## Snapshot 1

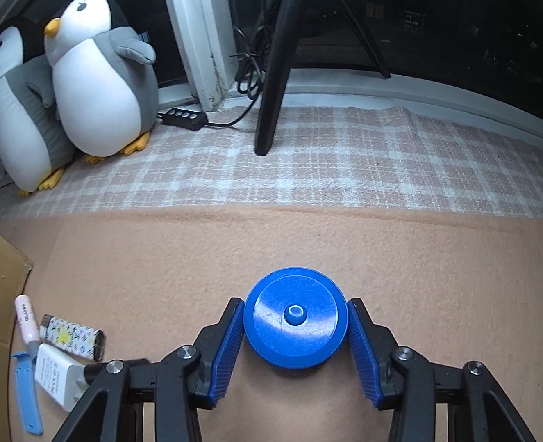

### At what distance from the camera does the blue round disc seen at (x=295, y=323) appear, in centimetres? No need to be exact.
10

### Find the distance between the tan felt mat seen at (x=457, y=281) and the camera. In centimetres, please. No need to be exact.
13

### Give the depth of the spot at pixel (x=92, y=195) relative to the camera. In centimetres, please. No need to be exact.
23

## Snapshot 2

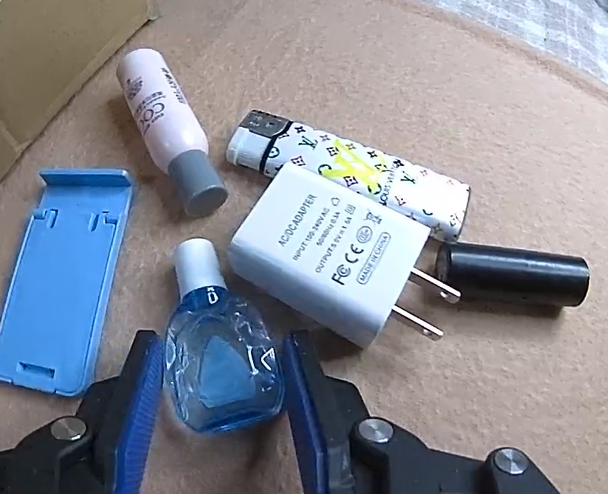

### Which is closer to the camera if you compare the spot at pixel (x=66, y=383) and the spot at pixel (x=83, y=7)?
spot at pixel (x=66, y=383)

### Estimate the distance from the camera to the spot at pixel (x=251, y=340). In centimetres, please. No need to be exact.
12

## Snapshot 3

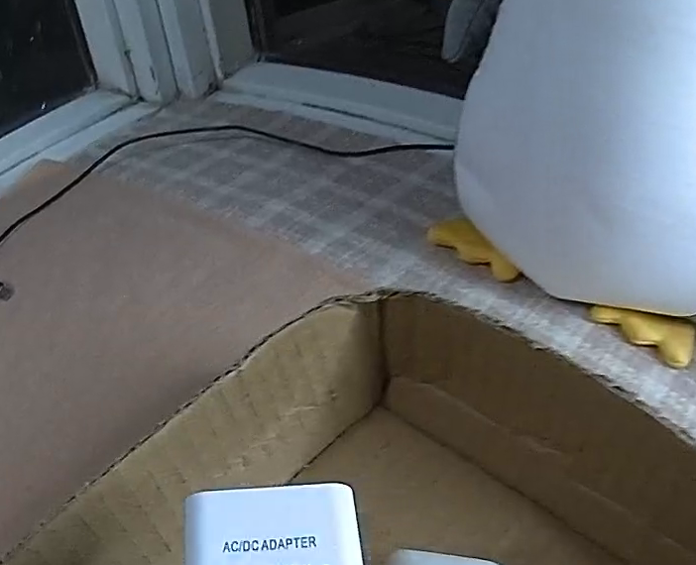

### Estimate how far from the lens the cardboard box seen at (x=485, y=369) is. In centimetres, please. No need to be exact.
20

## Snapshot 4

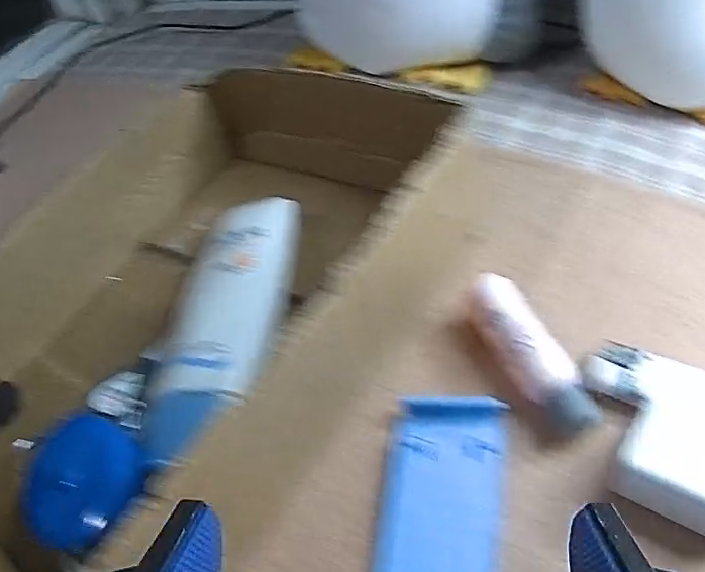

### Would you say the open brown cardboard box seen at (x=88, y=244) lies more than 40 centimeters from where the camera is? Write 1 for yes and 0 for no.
0

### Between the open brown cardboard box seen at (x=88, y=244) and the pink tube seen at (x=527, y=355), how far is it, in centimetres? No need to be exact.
22

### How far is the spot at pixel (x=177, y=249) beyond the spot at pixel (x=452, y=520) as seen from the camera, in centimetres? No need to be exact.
12

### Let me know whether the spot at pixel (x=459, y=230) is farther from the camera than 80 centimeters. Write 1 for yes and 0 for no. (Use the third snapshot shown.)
0

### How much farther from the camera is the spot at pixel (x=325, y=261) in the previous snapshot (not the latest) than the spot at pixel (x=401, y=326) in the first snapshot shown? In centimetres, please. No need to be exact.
21

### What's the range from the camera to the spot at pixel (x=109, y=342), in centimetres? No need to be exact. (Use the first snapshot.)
13

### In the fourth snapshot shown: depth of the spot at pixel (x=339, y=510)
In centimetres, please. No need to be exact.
21

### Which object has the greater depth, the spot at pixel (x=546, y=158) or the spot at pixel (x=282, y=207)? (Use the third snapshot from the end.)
spot at pixel (x=546, y=158)

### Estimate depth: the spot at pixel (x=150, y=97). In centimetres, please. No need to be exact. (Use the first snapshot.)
24

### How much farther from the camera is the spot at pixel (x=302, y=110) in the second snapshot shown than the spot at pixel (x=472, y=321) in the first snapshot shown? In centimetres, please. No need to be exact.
6

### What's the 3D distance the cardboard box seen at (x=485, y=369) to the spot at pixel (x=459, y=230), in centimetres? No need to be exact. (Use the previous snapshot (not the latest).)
15

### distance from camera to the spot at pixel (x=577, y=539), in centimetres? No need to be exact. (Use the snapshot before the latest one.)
19

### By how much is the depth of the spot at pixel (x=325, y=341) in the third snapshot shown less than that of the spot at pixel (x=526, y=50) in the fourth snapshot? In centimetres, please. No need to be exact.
17

